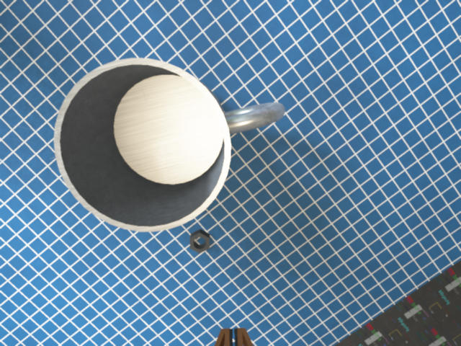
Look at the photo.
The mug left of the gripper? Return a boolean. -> True
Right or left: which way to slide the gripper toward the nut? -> Left.
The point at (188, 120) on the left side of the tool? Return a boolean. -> True
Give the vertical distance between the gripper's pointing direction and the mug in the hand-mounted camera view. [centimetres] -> Up 5.5 centimeters.
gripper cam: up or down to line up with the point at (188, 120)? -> Up.
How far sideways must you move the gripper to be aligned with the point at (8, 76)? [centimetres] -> Left 16.4 centimeters.
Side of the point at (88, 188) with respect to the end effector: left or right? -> Left.
